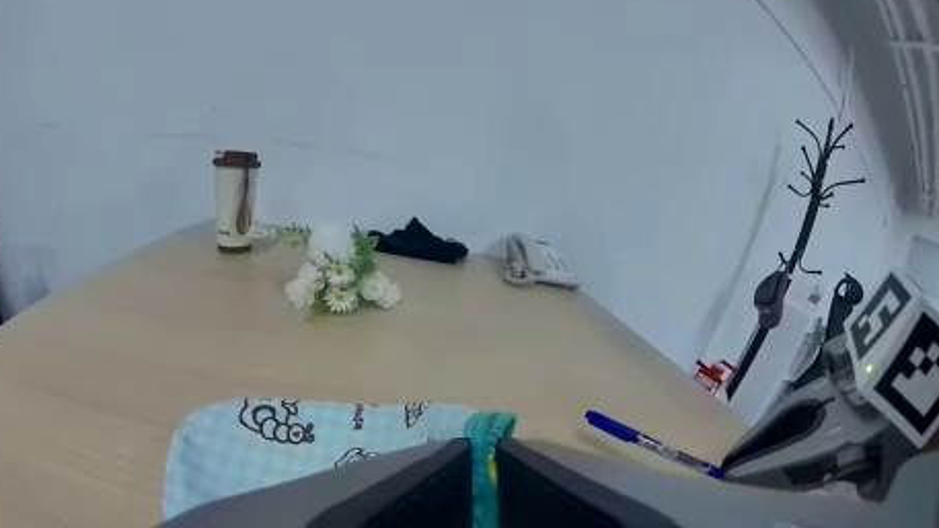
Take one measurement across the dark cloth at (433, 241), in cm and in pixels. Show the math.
Physical size: about 21.0 cm
Opposite edges: (387, 234), (466, 247)
Size in the image = sqrt((466 - 387)^2 + (247 - 234)^2) = 80 px
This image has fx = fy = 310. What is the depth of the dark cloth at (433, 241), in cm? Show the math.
Depth = focal length * physical size / size in the image = 310 * 21.0 / 80 = 81.4 cm
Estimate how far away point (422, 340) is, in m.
0.404
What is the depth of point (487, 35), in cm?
69.4
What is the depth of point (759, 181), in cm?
114.5
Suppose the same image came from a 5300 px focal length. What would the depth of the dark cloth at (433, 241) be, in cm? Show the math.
Depth = focal length * physical size / size in the image = 5300 * 21.0 / 80 = 1391.2 cm
